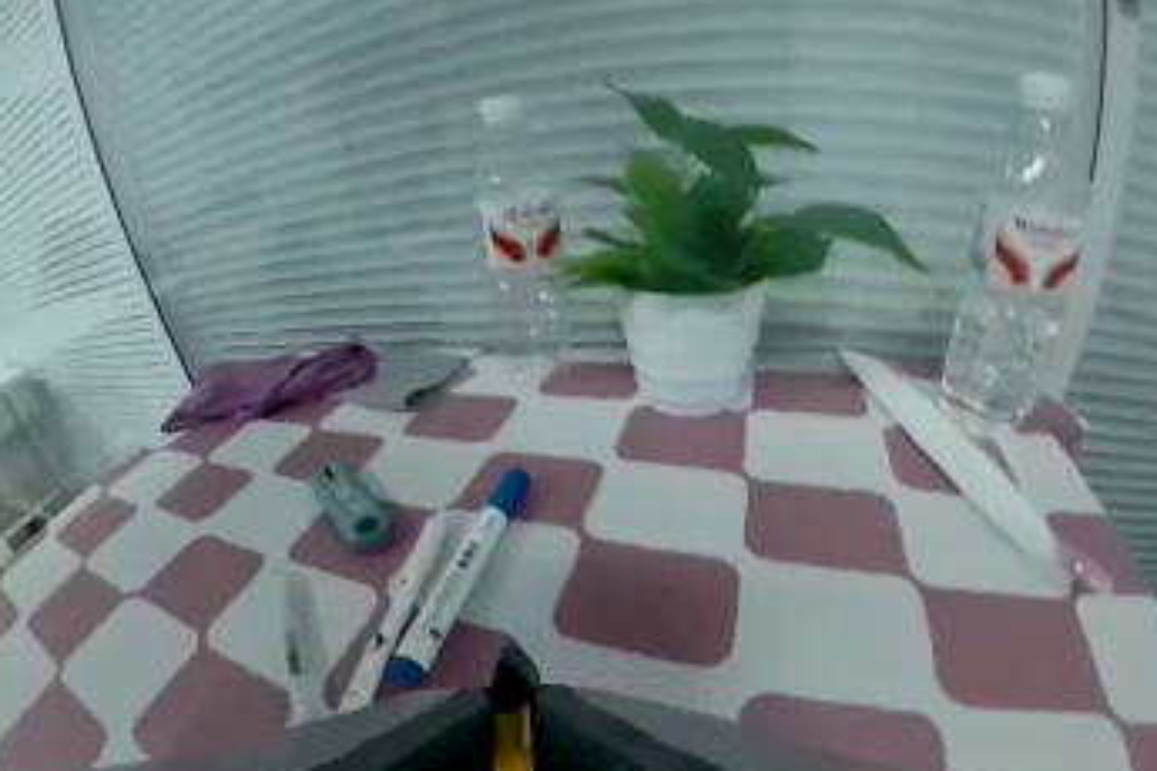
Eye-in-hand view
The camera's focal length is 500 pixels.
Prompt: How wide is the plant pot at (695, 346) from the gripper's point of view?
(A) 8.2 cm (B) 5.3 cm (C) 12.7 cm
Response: A

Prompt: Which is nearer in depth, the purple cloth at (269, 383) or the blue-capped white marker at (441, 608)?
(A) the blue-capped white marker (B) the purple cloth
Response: A

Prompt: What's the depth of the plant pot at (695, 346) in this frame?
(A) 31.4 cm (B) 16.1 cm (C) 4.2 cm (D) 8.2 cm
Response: A

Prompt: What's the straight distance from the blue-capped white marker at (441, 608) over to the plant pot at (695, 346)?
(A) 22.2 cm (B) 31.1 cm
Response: A

